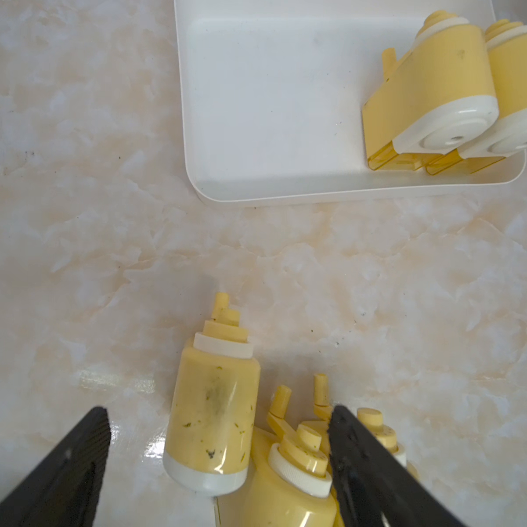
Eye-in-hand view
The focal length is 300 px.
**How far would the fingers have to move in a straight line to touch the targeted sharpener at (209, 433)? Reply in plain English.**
Straight-line range from the fingertips to the targeted sharpener at (209, 433): 60 millimetres.

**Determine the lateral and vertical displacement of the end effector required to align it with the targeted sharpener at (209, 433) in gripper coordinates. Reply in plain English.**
The alignment correction needed for the targeted sharpener at (209, 433) in the end effector's frame is 5 millimetres to the left and 51 millimetres down.

